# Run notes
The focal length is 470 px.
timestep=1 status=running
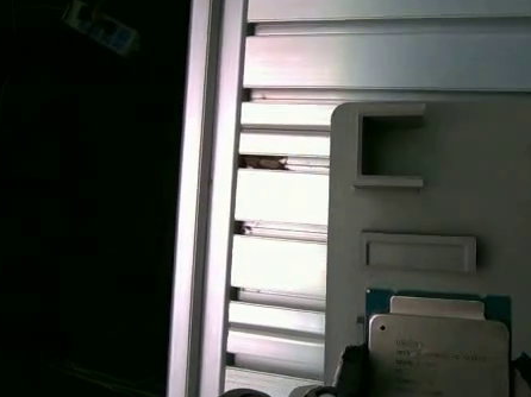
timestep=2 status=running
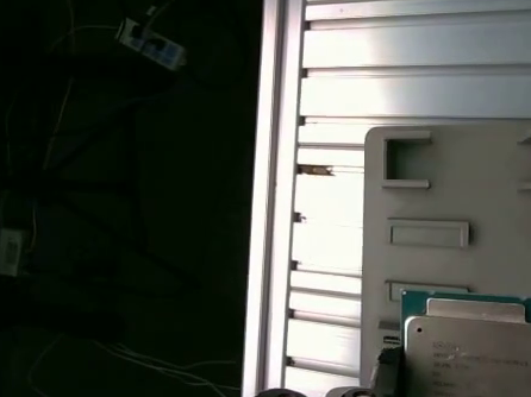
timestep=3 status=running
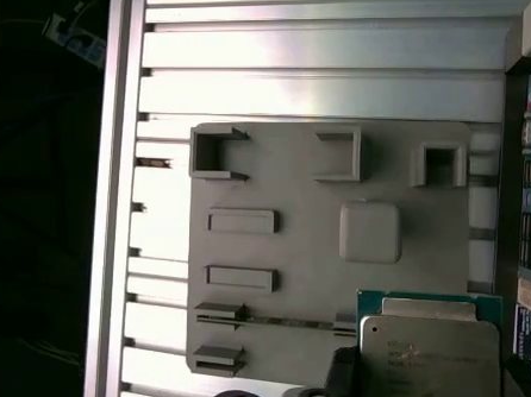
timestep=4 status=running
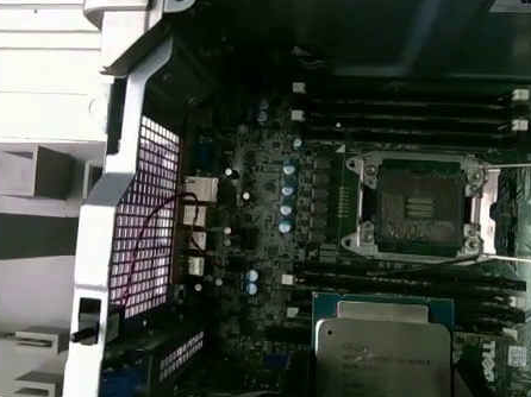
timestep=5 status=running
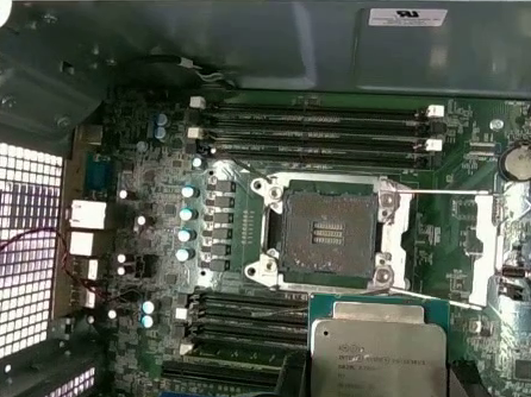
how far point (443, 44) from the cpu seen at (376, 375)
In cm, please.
About 14.5 centimetres.
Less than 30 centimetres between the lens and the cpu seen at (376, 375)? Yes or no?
Yes.
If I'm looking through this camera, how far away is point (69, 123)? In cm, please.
About 26.0 centimetres.
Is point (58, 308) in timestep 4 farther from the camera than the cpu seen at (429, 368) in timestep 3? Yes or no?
Yes.
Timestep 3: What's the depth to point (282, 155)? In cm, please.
About 35.9 centimetres.
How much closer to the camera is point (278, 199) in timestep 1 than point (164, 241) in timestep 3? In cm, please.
12.6 centimetres.
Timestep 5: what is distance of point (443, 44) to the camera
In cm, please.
About 20.7 centimetres.
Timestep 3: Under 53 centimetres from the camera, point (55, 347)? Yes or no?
No.
